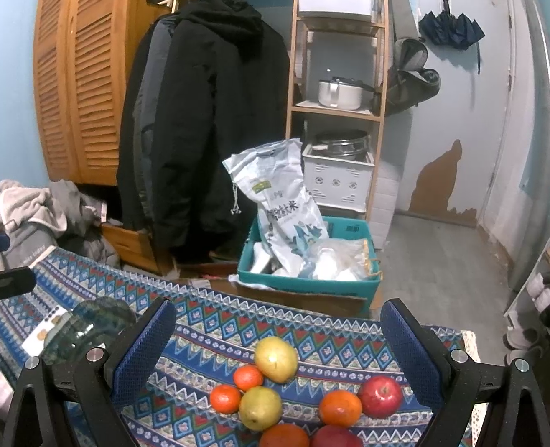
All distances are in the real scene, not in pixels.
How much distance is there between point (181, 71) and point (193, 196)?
360mm

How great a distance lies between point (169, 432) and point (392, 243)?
133.5cm

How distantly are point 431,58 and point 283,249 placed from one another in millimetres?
1394

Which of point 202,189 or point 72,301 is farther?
point 202,189

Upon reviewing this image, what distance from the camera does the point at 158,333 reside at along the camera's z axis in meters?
0.091

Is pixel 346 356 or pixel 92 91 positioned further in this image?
pixel 92 91

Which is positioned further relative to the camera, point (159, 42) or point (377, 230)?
point (377, 230)

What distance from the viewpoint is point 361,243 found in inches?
22.06

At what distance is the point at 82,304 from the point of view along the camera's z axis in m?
0.415

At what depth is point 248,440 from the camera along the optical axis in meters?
0.272

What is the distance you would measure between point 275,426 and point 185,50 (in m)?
0.806

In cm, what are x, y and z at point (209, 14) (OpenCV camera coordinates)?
(-18.4, -58.1, 52.6)

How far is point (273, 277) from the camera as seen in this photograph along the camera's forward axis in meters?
0.591

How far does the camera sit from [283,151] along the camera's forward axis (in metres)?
0.669

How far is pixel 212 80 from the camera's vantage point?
60.6 cm

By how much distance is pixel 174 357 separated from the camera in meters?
0.369

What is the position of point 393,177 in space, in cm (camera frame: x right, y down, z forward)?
(52.2, -20.5, 104.0)

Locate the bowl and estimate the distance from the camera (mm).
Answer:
(89,323), 401 mm
